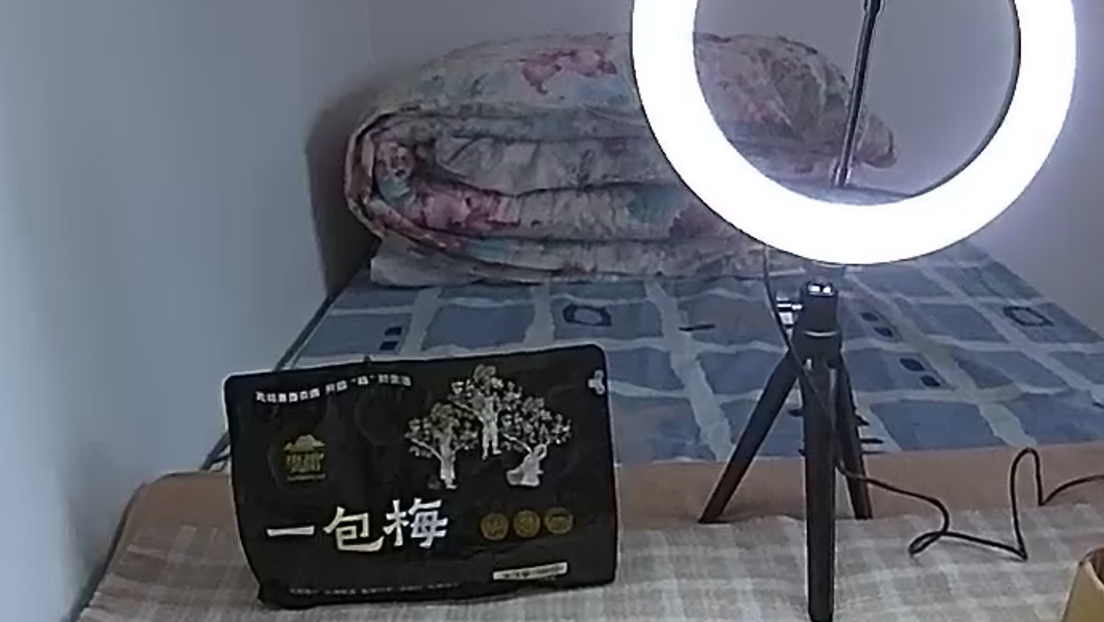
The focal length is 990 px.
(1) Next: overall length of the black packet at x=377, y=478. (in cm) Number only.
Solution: 24
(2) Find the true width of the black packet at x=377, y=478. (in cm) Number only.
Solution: 15
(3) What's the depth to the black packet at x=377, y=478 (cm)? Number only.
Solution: 59
